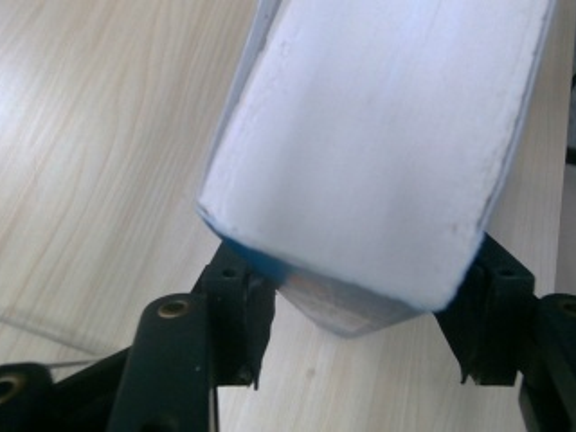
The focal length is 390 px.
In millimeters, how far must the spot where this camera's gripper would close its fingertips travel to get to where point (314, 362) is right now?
177

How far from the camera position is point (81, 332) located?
28.5 cm

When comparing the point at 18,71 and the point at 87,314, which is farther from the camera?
the point at 18,71

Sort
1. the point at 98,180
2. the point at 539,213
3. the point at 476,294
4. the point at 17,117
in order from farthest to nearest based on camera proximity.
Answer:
1. the point at 17,117
2. the point at 98,180
3. the point at 539,213
4. the point at 476,294

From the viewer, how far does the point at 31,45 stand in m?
0.37

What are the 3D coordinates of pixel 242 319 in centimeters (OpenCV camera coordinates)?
(-0.9, 2.0, 7.8)

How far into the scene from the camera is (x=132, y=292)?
291 millimetres

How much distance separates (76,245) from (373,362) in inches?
9.28

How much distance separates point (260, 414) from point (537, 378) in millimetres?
225

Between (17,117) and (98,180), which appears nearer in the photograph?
(98,180)

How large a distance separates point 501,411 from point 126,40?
42.2cm

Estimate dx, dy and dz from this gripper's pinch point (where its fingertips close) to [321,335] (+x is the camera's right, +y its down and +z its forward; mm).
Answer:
(7, 75, 156)

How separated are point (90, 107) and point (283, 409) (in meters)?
0.29

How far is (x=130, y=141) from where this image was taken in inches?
13.01

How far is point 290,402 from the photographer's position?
25.8 cm

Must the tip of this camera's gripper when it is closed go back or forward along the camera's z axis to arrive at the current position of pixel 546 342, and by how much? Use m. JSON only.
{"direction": "back", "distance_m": 0.050}

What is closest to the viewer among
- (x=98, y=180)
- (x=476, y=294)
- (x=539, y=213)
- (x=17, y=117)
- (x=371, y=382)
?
(x=476, y=294)

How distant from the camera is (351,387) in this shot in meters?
0.26

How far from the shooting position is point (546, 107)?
0.31 m

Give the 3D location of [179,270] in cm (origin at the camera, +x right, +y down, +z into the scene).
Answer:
(-7.9, 4.0, 29.2)

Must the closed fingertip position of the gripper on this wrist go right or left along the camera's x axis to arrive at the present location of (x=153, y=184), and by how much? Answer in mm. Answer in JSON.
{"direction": "left", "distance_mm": 122}

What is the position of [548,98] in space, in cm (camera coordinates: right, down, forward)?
(21.6, -9.8, 31.0)

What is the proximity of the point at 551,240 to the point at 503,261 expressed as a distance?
0.813 ft

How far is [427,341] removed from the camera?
0.856 feet

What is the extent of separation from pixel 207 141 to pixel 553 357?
11.71 inches

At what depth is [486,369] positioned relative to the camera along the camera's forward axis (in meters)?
0.08

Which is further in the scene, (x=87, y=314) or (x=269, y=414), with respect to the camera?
(x=87, y=314)
